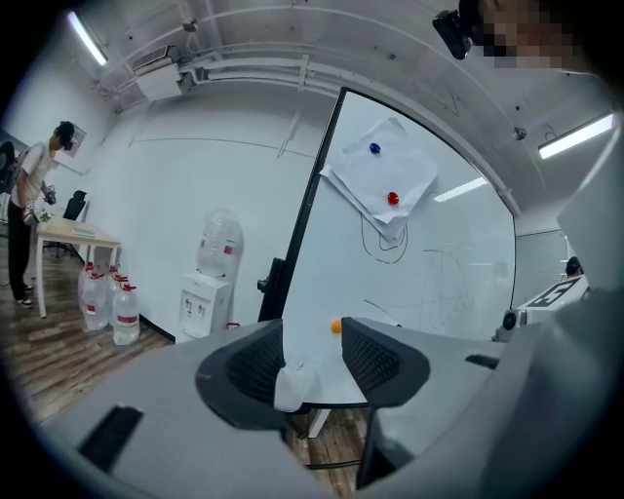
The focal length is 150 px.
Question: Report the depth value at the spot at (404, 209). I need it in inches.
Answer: 11.9 in.

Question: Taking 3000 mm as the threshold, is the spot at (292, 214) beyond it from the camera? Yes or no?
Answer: No.

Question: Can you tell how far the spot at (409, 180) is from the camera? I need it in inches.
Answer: 12.4 in.

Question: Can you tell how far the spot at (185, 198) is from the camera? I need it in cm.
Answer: 113.1 cm.

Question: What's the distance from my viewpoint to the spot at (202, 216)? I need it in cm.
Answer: 113.5 cm.

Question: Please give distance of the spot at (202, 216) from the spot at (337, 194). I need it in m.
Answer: 1.364 m.

